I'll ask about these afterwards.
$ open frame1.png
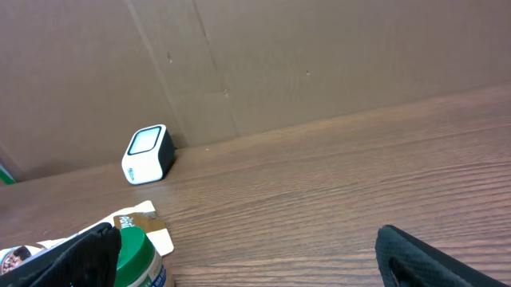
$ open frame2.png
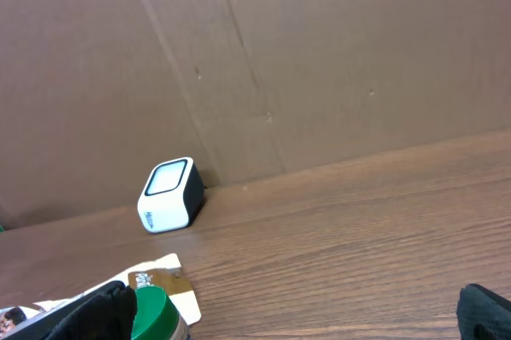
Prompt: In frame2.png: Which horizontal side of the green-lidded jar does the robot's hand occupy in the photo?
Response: Right

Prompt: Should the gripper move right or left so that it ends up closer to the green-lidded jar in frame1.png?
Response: Left

